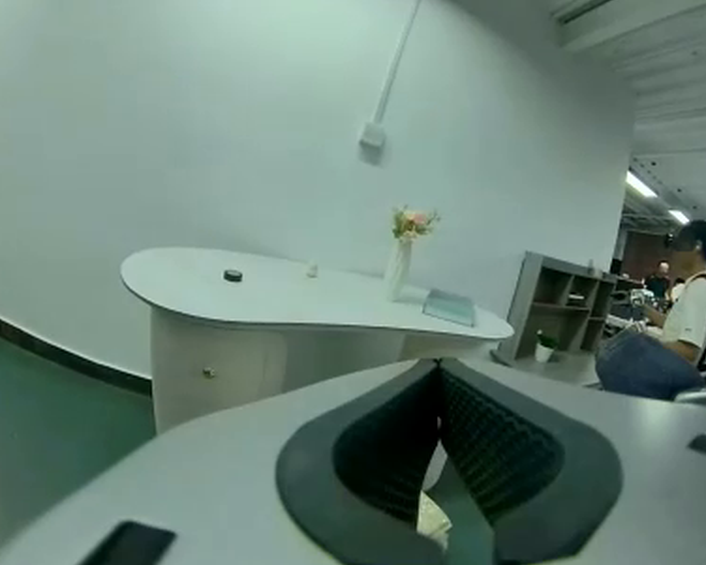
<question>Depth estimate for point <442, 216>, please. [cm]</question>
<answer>123.8 centimeters.</answer>
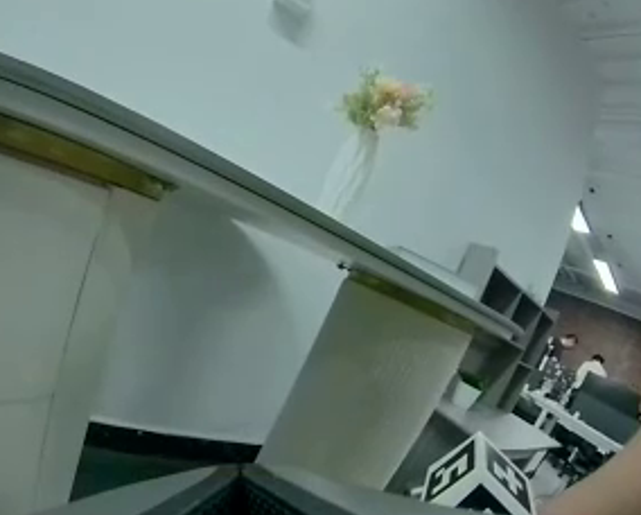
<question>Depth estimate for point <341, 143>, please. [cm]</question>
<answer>96.5 centimeters.</answer>
